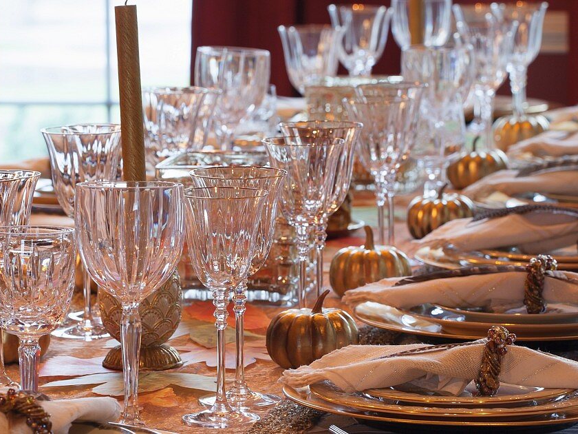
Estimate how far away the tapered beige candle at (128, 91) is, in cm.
198.5
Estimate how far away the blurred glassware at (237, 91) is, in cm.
312.1
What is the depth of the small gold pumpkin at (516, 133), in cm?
407.7
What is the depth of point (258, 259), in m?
1.934
